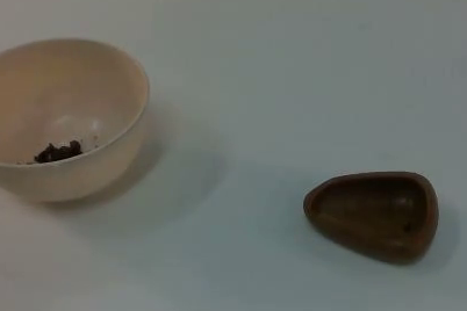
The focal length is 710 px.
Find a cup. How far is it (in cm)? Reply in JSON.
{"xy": [373, 214], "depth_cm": 51.5}
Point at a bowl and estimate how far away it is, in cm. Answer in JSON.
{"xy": [48, 116], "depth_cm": 57.8}
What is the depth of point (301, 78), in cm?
63.1
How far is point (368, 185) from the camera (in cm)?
51.3
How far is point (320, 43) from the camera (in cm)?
66.5
